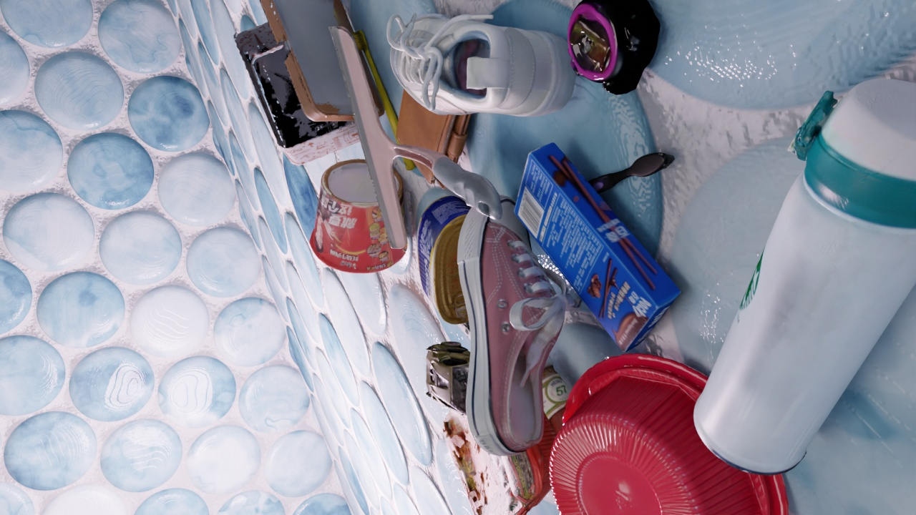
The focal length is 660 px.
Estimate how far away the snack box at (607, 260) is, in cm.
51.9
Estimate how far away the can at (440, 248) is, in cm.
72.7
